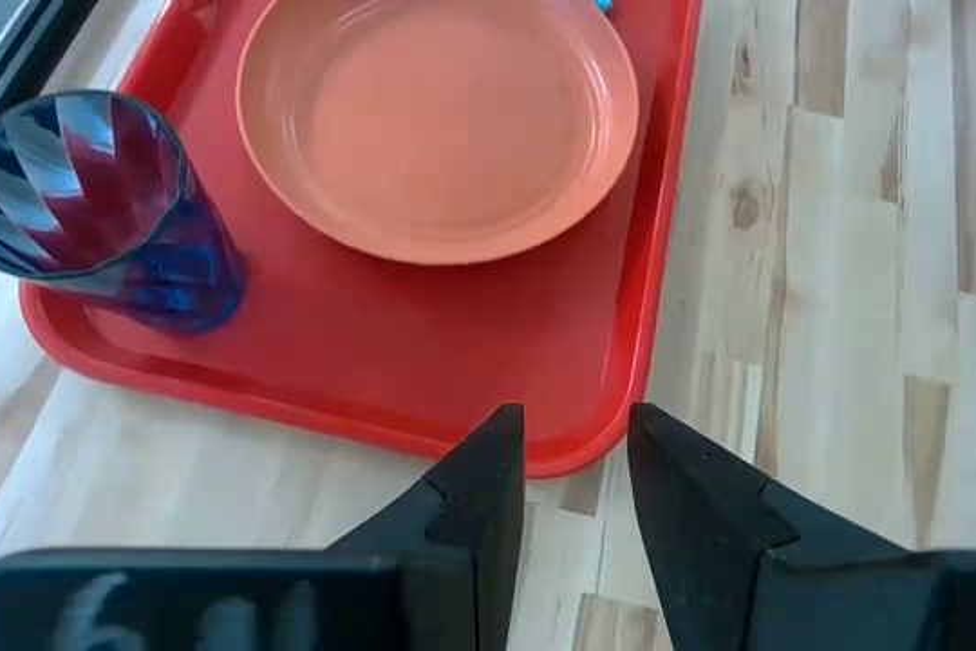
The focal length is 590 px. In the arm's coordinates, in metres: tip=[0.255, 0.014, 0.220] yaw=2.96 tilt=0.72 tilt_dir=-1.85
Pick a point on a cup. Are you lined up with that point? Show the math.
Cup: pixel (82, 210)
Going straight down, the gripper lands at: (515, 515)
Error right in the image ≈ -0.220 m
Error up in the image ≈ 0.139 m
Image right, in the arm's axes = (cos(yaw), sin(yaw)) = (cos(2.96), sin(2.96)) = (-0.984, 0.181)
Image up, in the arm's axes = (-sin(yaw), cos(yaw)) = (-0.181, -0.984)
Move = error right × image right + error up × image up = -0.220 × (-0.984, 0.181) + 0.139 × (-0.181, -0.984) = (0.191, -0.177) m
Goal = tip + move = (0.255, 0.014) + (0.191, -0.177) = (0.446, -0.163) m
Length of the move = √(0.191² + (-0.177)²) = 0.260 m
Lined up (within 0.02 m)? 0.260 ≥ 0.02, so no
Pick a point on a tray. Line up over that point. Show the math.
Tray: pixel (371, 351)
Going straight down, the gripper lands at: (515, 515)
Error right in the image ≈ -0.085 m
Error up in the image ≈ 0.092 m
Image right, in the arm's axes = (cos(yaw), sin(yaw)) = (cos(2.96), sin(2.96)) = (-0.984, 0.181)
Image up, in the arm's axes = (-sin(yaw), cos(yaw)) = (-0.181, -0.984)
Move = error right × image right + error up × image up = -0.085 × (-0.984, 0.181) + 0.092 × (-0.181, -0.984) = (0.067, -0.106) m
Goal = tip + move = (0.255, 0.014) + (0.067, -0.106) = (0.322, -0.092) m
Length of the move = √(0.067² + (-0.106)²) = 0.125 m
Lined up before moving (within 0.02 m)? 0.125 ≥ 0.02, so no
